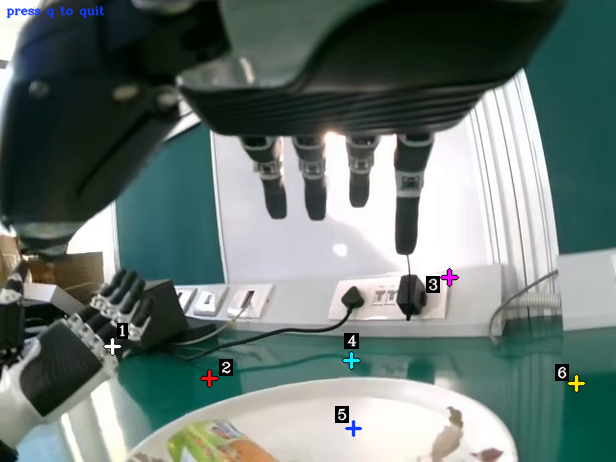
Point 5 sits 29.2 centimetres from the camera.
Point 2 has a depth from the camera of 48.8 centimetres.
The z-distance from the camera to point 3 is 57.8 centimetres.
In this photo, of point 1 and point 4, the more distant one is point 4.
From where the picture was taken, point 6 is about 28.4 centimetres away.
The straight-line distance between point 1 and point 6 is 44.1 centimetres.
